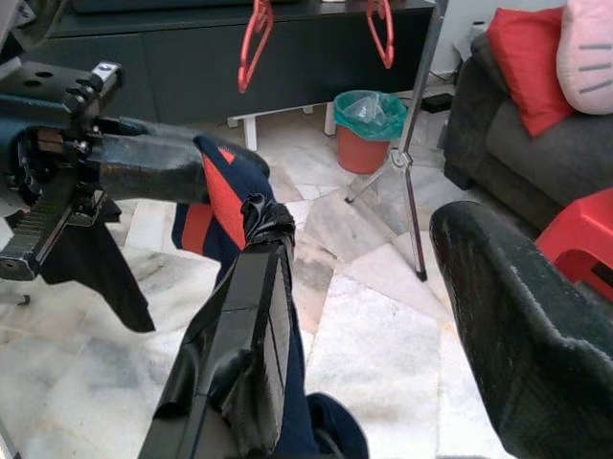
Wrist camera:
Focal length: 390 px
In this picture, how far from the camera is the spot at x=516, y=275, in mm? Just the number.
Answer:
64
how much deeper in the frame is the spot at x=53, y=407 than the spot at x=488, y=276
(Unit: mm) Just the number.
Answer:
777
Find the distance between the spot at x=270, y=445 and the camera. (Unit: mm) Just the number.
Answer:
70
Along the viewing direction, how far away is the spot at x=562, y=221, in mm? Just the number.
Answer:
822
Looking at this photo, what's the depth of the spot at x=153, y=263, in mm? Just the number.
Answer:
1149
Does the gap between the lens and the spot at x=357, y=199 exceed 2400 millimetres? Write 1 for yes and 0 for no.
Answer:
0
In three-dimensional space, how far apart are the spot at x=488, y=276 and the spot at x=562, y=221, in mm? Just the number.
Answer:
910
